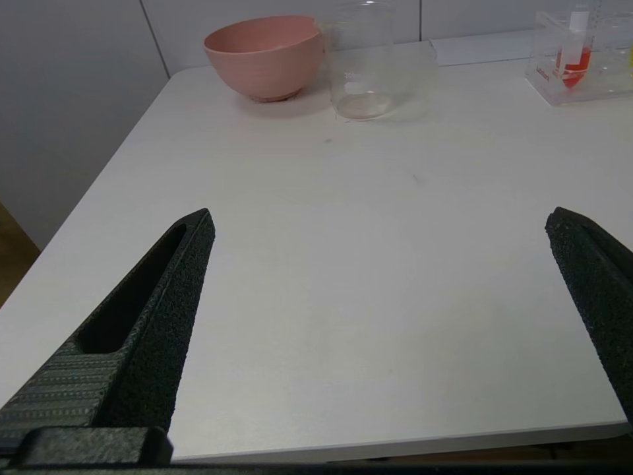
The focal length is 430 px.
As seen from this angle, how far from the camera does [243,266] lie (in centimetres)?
32.6

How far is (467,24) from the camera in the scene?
2.046ft

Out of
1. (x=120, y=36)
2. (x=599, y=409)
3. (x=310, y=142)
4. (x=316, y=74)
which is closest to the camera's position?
(x=599, y=409)

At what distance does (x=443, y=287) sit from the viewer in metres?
0.280

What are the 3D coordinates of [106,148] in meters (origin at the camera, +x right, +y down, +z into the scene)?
(-0.377, -0.160, 0.796)

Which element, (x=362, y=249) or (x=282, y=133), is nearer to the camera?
(x=362, y=249)

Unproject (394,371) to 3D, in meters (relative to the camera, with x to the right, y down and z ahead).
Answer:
(0.045, 0.077, 0.242)

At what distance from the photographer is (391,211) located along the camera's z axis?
343 mm

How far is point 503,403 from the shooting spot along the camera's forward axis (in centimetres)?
21.7

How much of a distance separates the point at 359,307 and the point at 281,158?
20.4cm

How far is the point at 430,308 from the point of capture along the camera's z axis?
26.9 centimetres

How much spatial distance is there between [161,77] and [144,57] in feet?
0.117

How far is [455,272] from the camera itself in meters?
0.287

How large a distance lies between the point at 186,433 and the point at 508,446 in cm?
17.1

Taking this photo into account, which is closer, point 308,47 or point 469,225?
point 469,225

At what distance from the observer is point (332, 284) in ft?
0.977

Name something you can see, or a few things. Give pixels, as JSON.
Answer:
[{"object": "beaker", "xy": [363, 62]}]

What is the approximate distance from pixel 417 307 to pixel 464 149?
0.190m
